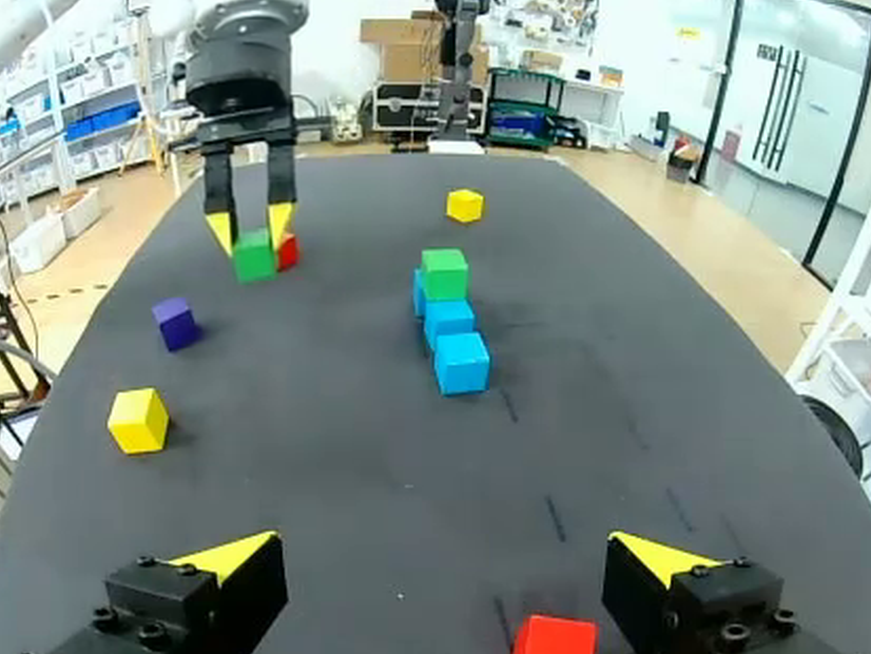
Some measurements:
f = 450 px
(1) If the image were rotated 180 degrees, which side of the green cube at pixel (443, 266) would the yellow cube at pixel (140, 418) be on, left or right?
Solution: Right
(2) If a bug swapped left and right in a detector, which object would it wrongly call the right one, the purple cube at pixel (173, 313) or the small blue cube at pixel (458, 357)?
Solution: The purple cube
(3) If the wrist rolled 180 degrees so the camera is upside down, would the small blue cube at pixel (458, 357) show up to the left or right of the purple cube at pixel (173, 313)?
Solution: Left
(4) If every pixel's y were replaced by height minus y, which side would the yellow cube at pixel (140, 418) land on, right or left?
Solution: Left
